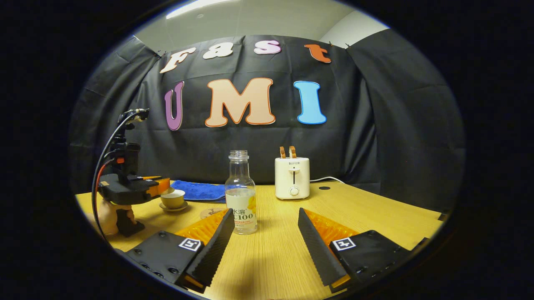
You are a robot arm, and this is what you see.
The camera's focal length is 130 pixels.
In this image, the depth of the blue cloth is roughly 47.5 cm.
The true width of the white toaster is 13.3 cm.
From the look of it, the white toaster is 47.7 cm from the camera.
The blue cloth near x=201, y=192 and the saucer near x=184, y=205 are 13.7 cm apart.
